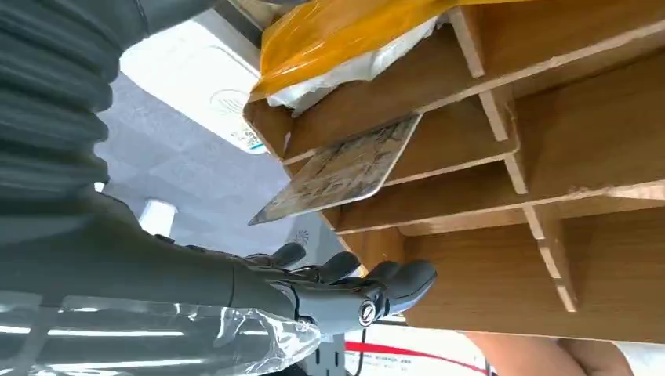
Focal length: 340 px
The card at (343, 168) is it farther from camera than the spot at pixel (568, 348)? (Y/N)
N
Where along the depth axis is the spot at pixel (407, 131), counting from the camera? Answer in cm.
Looks like 11.7 centimetres.
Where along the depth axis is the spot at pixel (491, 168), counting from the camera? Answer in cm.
It's roughly 14.8 centimetres from the lens.
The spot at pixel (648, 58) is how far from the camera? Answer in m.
It's about 0.124 metres away.
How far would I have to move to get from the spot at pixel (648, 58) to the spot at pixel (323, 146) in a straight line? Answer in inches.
~5.0 inches
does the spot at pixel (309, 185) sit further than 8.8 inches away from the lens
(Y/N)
N
